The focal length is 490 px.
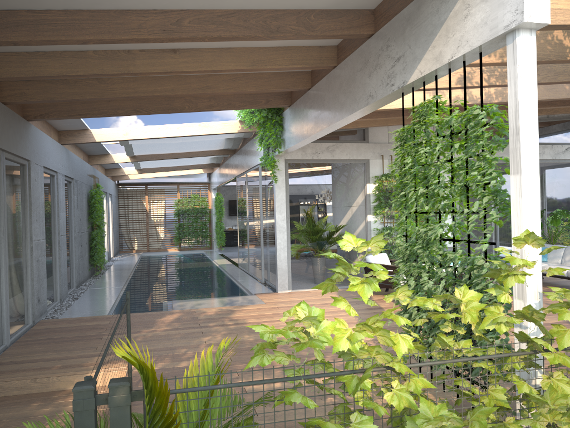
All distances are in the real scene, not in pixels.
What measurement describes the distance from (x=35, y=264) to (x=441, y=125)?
249 inches

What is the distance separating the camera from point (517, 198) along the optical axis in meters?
3.18

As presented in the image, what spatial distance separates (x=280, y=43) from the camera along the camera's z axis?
5.95 meters

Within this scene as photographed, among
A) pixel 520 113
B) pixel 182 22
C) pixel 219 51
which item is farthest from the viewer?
pixel 219 51

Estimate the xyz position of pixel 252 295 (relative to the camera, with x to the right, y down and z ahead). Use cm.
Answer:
(-63, 158, 957)

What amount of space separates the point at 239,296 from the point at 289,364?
448cm

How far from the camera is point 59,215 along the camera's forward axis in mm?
9447

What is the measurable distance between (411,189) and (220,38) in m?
2.34

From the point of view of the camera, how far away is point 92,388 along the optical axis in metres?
1.96

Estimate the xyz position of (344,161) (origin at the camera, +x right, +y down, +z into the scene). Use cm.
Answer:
(122, -107, 1013)

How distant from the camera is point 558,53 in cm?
579

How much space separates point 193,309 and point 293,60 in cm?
443

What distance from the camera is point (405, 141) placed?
4.71 meters

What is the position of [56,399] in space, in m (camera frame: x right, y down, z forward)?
(-2.22, 1.81, 4.80)

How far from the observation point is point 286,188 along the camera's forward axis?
32.3 ft

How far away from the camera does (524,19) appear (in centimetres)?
301

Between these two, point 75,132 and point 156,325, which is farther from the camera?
point 75,132

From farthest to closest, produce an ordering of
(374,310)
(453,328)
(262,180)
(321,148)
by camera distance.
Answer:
(262,180) > (321,148) > (374,310) > (453,328)

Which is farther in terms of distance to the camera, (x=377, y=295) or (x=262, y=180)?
(x=262, y=180)

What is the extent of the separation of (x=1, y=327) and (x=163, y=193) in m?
16.6

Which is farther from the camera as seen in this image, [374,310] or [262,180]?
[262,180]

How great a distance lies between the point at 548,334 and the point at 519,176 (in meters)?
1.11

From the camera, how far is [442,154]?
4.11 metres
